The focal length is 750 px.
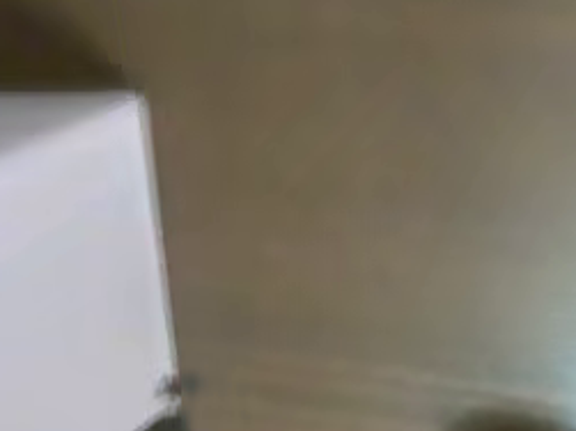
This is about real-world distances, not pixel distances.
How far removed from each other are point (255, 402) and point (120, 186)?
86 millimetres

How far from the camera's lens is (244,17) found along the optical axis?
211 millimetres

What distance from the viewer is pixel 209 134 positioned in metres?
0.23

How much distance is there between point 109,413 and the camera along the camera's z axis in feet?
0.72

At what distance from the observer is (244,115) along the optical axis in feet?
0.72

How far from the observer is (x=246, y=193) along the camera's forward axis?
0.750 ft

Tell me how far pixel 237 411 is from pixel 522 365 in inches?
3.74

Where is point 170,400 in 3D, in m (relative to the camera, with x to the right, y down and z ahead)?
(-0.037, 0.060, 0.255)

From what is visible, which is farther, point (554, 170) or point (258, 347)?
point (258, 347)

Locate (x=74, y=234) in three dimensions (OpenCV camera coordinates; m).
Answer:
(-0.053, 0.005, 0.198)

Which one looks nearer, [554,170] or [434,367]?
[554,170]

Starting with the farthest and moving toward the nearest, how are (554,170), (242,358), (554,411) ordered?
(242,358)
(554,411)
(554,170)

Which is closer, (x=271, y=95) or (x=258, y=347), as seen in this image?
(x=271, y=95)

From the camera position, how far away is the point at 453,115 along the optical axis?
0.20 metres

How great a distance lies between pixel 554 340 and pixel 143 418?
0.420ft

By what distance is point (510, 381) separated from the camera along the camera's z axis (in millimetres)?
228

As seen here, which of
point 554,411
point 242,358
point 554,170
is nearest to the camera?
point 554,170

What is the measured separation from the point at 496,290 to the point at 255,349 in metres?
0.08

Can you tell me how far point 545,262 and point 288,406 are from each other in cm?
9.7

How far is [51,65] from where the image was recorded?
230 millimetres

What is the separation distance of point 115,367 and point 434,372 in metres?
0.10

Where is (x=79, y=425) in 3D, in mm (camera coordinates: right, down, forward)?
(-53, 54, 206)

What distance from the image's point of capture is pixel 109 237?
213mm
